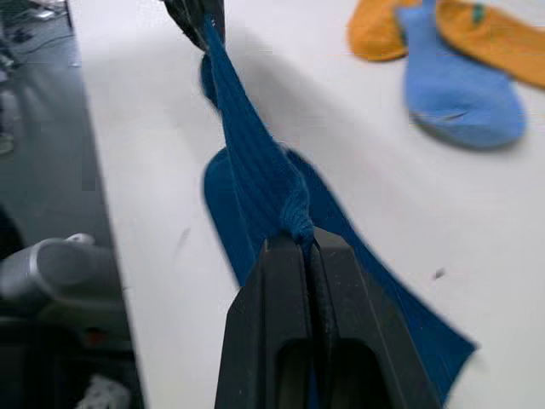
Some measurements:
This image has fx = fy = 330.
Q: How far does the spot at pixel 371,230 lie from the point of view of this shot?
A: Its depth is about 197 millimetres.
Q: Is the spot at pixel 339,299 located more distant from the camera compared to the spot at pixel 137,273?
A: No.
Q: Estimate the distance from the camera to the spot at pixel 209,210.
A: Looks like 220 millimetres.
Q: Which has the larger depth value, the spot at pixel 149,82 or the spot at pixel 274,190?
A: The spot at pixel 149,82 is more distant.
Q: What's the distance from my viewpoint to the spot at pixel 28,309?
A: I'd estimate 327 millimetres.
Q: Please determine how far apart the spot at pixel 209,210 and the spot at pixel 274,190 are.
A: Best guess: 114 millimetres.
